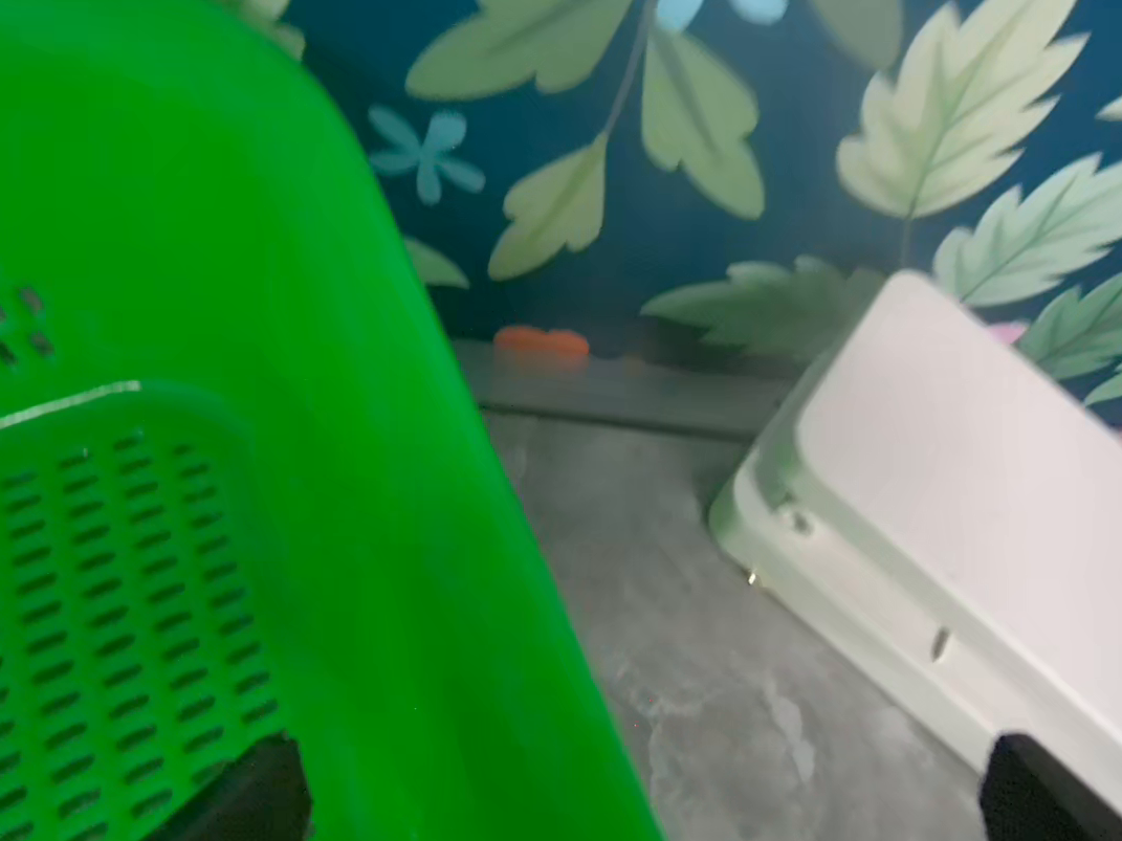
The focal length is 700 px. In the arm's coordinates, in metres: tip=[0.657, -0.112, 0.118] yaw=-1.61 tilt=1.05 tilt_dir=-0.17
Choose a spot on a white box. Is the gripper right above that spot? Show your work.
White box: pixel (1055, 570)
Where the gripper would land: (572, 806)
Gap right in the picture ~ 0.102 m
Gap up in the picture ~ 0.043 m
Picture right, in the arm's axes = (cos(yaw), sin(yaw)) = (cos(-1.61), sin(-1.61)) = (-0.039, -0.999)
Picture up, in the arm's axes = (-sin(yaw), cos(yaw)) = (0.999, -0.039)
Move = gap right * picture right + gap up * picture up = 0.102 * (-0.039, -0.999) + 0.043 * (0.999, -0.039) = (0.039, -0.104) m
Goal = tip + move = (0.657, -0.112) + (0.039, -0.104) = (0.696, -0.216) m
Distance to move = sqrt(0.039**2 + (-0.104)**2) = 0.111 m
Lined up (within 0.02 m)? 0.111 >= 0.02, so no
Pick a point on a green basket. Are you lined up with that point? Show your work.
Green basket: pixel (13, 177)
Where the gripper would land: (572, 806)
Gap right in the picture ~ -0.124 m
Gap up in the picture ~ 0.095 m
Picture right, in the arm's axes = (cos(yaw), sin(yaw)) = (cos(-1.61), sin(-1.61)) = (-0.039, -0.999)
Picture up, in the arm's axes = (-sin(yaw), cos(yaw)) = (0.999, -0.039)
Move = gap right * picture right + gap up * picture up = -0.124 * (-0.039, -0.999) + 0.095 * (0.999, -0.039) = (0.100, 0.120) m
Goal = tip + move = (0.657, -0.112) + (0.100, 0.120) = (0.757, 0.008) m
Distance to move = sqrt(0.100**2 + 0.120**2) = 0.156 m
Lined up (within 0.02 m)? 0.156 >= 0.02, so no
